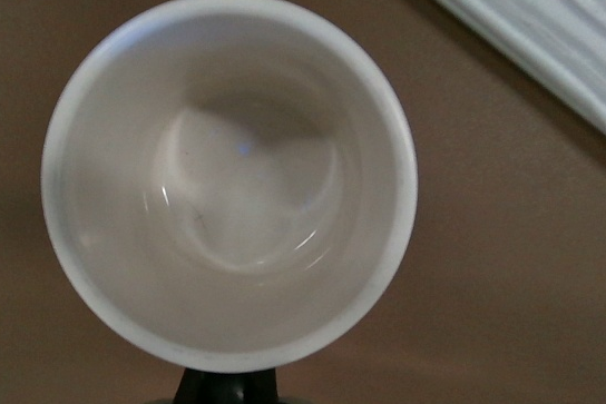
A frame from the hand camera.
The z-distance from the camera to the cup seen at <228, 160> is 17.6cm.
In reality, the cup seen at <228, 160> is 9.5cm wide.
